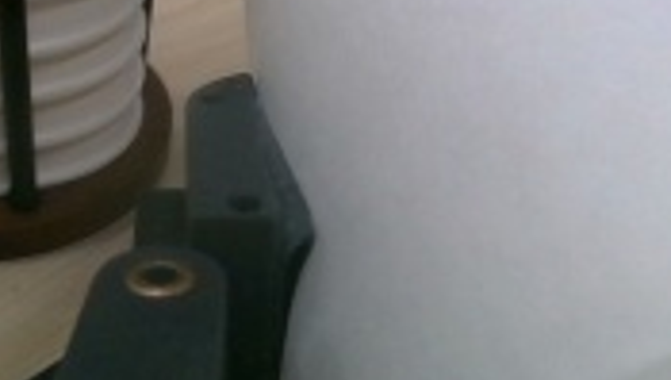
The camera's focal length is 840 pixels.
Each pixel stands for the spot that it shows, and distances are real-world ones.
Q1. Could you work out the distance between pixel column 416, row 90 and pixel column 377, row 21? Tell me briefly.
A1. The distance is about 1.2 cm.

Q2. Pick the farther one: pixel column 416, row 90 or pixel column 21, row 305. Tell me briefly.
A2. Pixel column 21, row 305, by depth.

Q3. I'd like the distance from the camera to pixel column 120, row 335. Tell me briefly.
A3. It's roughly 6.4 cm from the lens.

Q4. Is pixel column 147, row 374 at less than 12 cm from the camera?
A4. Yes

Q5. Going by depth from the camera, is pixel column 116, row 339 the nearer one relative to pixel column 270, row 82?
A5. Yes

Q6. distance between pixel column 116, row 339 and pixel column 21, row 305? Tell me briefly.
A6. Roughly 13.8 cm.

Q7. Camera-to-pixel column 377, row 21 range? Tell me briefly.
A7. Around 8.7 cm.

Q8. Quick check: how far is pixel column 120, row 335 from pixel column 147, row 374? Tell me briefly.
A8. 0.5 cm or so.

